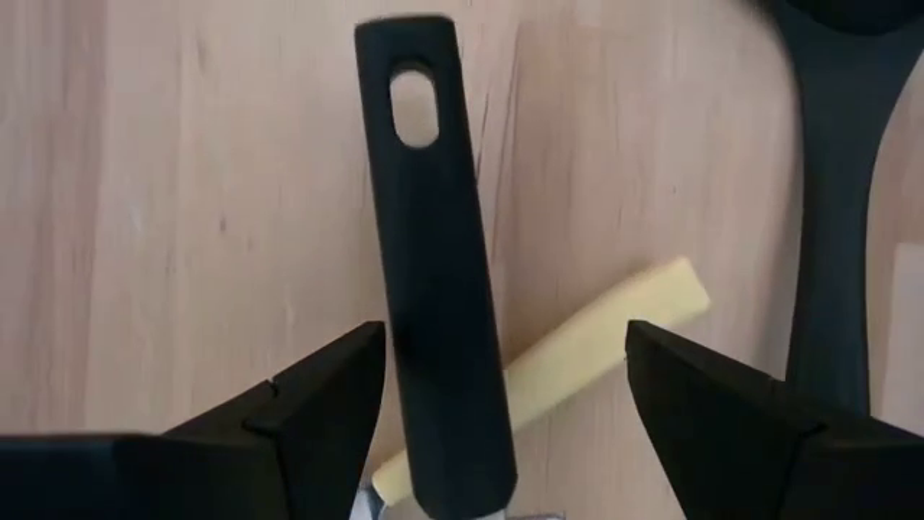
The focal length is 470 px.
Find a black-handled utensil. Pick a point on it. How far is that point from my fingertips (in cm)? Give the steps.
Where the fingertips would meet: at (509, 346), depth ≈ 11.0 cm
Black-handled utensil: at (428, 214), depth ≈ 10.6 cm
Ahead = object depth − fingertip depth = 10.6 − 11.0 = -0.4 cm
Right of the fingertips ≈ -1.9 cm
Down from the fingertips ≈ -3.0 cm
Straight-line distance = √(ahead² + right² + down²) = √((-0.4)² + (-1.9)² + (-3.0)²) = 3.6 cm
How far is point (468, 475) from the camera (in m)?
0.114
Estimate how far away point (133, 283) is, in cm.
12.5
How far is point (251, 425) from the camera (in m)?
0.062
